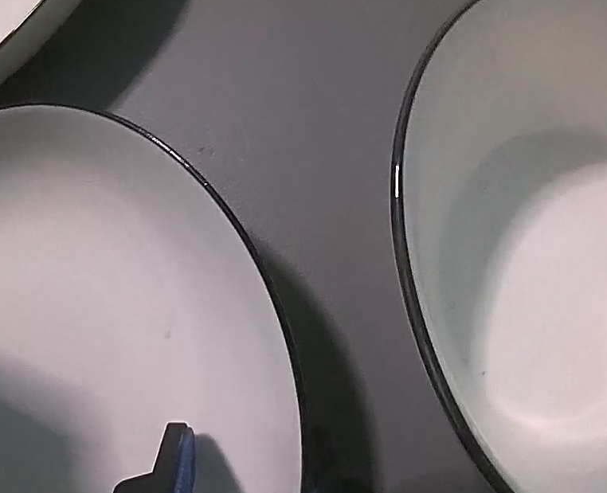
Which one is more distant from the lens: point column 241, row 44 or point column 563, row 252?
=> point column 241, row 44
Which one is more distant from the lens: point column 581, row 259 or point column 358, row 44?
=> point column 358, row 44
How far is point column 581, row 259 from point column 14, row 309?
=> 18.6 cm
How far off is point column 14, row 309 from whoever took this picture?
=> 14.5 cm
